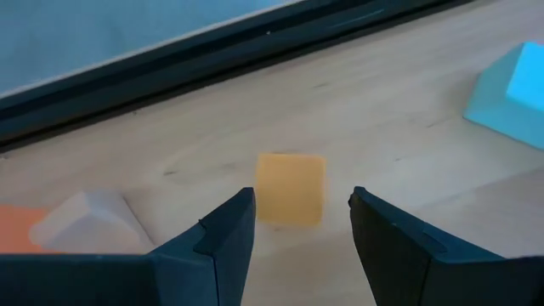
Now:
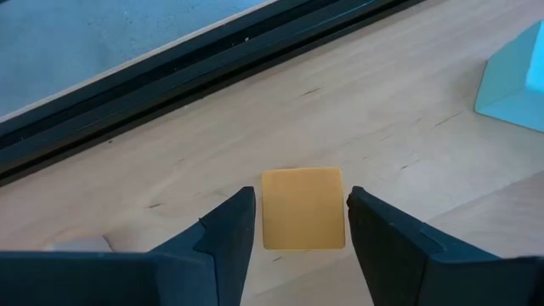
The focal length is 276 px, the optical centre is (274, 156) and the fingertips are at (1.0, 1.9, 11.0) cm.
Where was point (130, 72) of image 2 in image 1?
[153, 55]
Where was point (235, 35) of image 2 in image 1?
[256, 29]
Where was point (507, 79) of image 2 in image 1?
[494, 90]
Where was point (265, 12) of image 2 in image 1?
[283, 12]
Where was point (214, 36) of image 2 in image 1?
[237, 27]
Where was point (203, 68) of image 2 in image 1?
[225, 55]
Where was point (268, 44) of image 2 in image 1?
[286, 40]
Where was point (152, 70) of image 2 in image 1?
[175, 53]
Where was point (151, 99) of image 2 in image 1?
[175, 79]
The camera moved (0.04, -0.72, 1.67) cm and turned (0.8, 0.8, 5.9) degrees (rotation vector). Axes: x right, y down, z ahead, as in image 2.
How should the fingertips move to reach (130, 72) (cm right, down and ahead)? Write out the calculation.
Same point in image 1: (153, 55)
Lens distortion: small
With the camera's turn undone = (153, 55) rotated by (-0.8, -0.8, -5.9) degrees = (139, 72)
Disparity in x = 139 − 130 = 9 px, too small to triangulate
Estimated depth ≈ 13.3 cm
Right of the camera = (x − centre x) × depth / focal length = (130 − 274) × 13.3 / 276 = -6.9 cm
Down from the camera = (y − centre y) × depth / focal length = (72 − 156) × 13.3 / 276 = -4.0 cm
From the fingertips = (right, down, depth) − fingertips = (-6.9, -4.0, 13.3) − (1.0, 1.9, 11.0) = (-7.9, -5.9, 2.3) cm
Is that point where the fingertips would close? no
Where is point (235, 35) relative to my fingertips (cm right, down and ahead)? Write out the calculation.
Same point in image 1: (256, 29)
Lens distortion: small
With the camera's turn undone = (256, 29) rotated by (-0.8, -0.8, -5.9) degrees = (240, 36)
Disparity in x = 240 − 235 = 5 px, too small to triangulate
Estimated depth ≈ 13.6 cm
Right of the camera = (x − centre x) × depth / focal length = (235 − 274) × 13.6 / 276 = -1.9 cm
Down from the camera = (y − centre y) × depth / focal length = (35 − 156) × 13.6 / 276 = -6.0 cm
From the fingertips = (right, down, depth) − fingertips = (-1.9, -6.0, 13.6) − (1.0, 1.9, 11.0) = (-2.9, -7.9, 2.6) cm
Is that point where the fingertips would close? no
